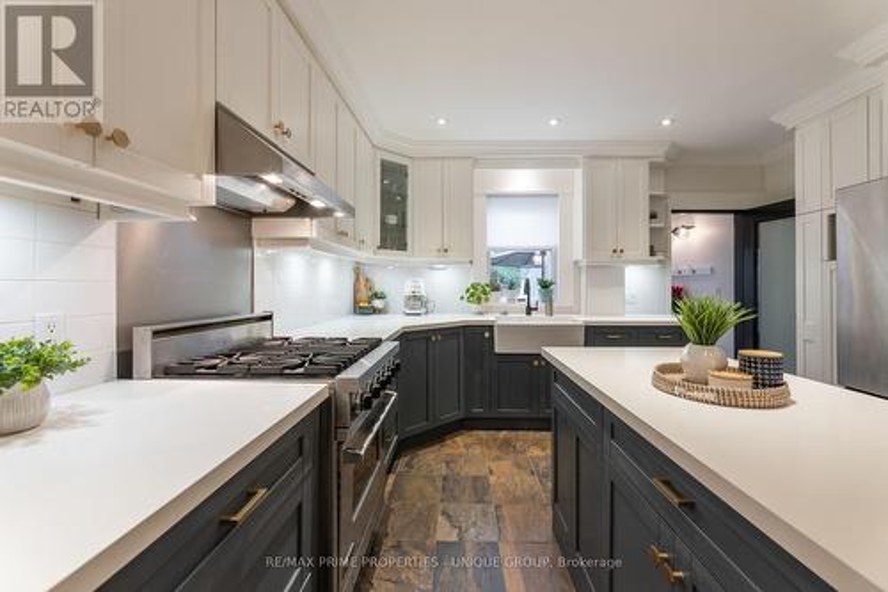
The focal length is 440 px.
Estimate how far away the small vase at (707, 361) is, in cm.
128.9
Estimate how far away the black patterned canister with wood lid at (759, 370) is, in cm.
114.4
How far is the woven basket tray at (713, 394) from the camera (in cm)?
110.2
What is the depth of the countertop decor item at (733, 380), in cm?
114.0
